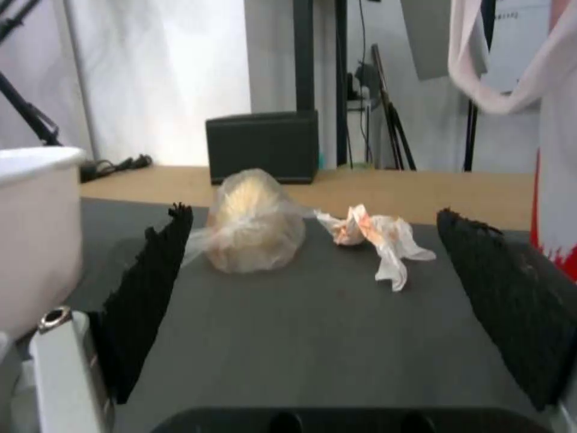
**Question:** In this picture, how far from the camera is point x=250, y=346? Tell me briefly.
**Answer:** Maybe 196 millimetres.

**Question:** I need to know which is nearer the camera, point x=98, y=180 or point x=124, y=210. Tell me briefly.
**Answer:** Point x=124, y=210, it seems.

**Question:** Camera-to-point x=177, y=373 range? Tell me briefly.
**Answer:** Roughly 180 millimetres from the viewpoint.

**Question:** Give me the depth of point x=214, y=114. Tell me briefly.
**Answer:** That's 720 millimetres.

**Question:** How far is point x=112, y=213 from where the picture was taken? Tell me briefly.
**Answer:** That's 447 millimetres.

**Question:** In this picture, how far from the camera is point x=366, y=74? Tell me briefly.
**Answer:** Roughly 2220 millimetres from the viewpoint.

